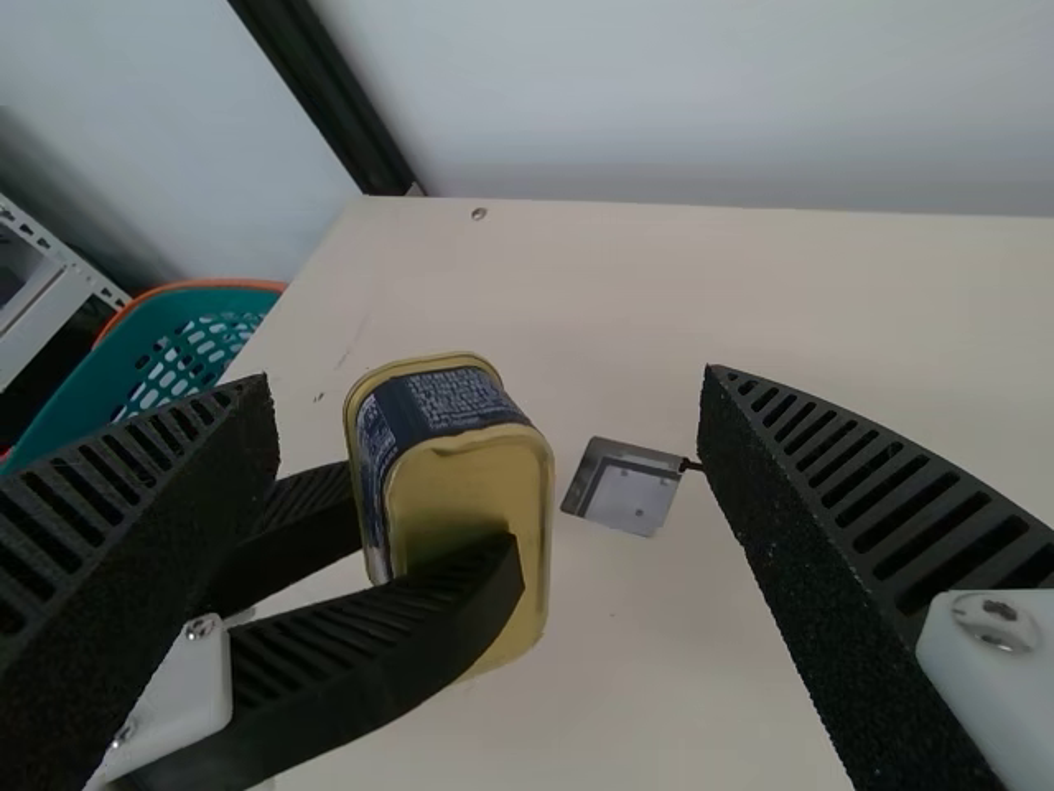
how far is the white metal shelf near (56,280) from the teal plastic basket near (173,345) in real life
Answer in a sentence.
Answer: The teal plastic basket near (173,345) and the white metal shelf near (56,280) sit about 0.413 m from each other.
